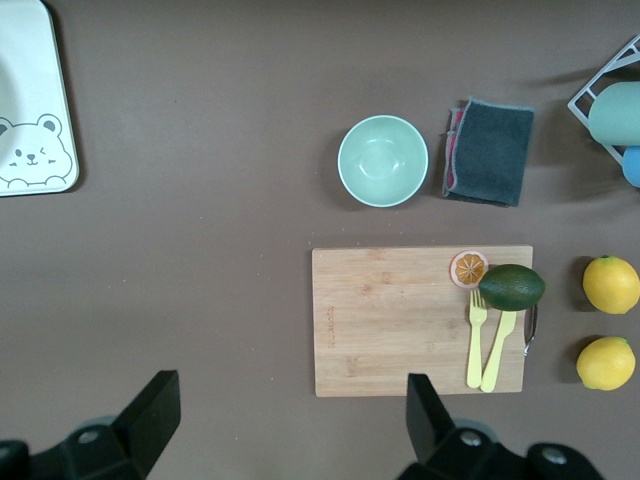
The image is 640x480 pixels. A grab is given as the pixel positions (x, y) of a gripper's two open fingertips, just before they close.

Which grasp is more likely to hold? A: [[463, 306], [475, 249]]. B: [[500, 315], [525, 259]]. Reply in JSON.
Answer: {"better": "B", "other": "misses"}

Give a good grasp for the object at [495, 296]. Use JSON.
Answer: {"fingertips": [[490, 312], [526, 259]]}

